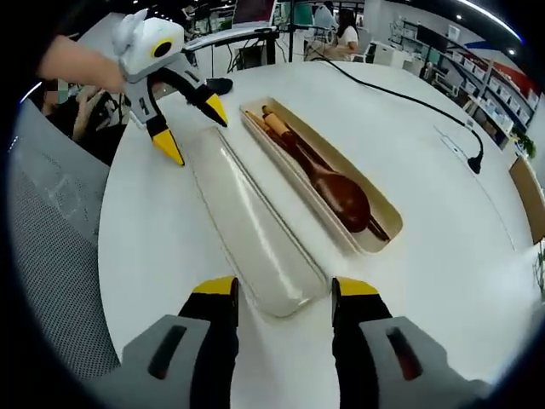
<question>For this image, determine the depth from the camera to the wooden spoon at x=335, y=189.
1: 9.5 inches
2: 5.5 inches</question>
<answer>2</answer>
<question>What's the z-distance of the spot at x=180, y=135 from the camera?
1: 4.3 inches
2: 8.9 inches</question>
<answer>2</answer>
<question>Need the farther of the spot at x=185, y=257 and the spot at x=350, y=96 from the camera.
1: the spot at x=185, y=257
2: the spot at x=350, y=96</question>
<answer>2</answer>
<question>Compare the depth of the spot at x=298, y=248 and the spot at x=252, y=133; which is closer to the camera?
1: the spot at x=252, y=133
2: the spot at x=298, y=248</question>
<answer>2</answer>
